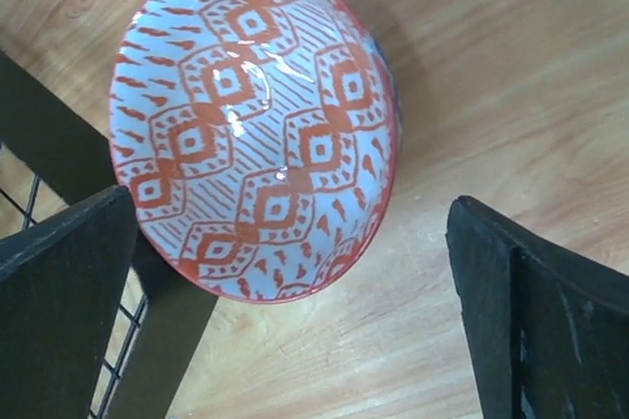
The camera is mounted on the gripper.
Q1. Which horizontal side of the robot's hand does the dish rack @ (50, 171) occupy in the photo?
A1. left

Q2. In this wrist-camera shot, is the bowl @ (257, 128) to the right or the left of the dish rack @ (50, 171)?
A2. right

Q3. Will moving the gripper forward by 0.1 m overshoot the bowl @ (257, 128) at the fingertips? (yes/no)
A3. yes

